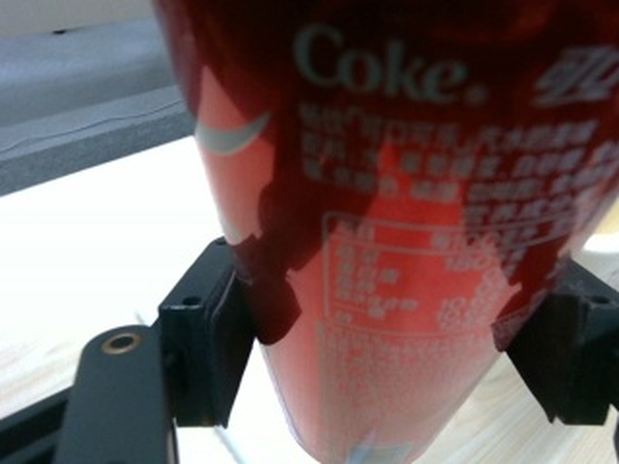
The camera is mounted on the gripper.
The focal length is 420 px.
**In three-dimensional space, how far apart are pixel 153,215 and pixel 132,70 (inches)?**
67.5 in

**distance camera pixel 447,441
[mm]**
242 mm

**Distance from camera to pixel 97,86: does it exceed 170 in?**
No

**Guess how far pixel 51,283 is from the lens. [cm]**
31.0 cm

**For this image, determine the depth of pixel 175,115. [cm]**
161.3 cm

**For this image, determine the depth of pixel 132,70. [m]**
1.817 m

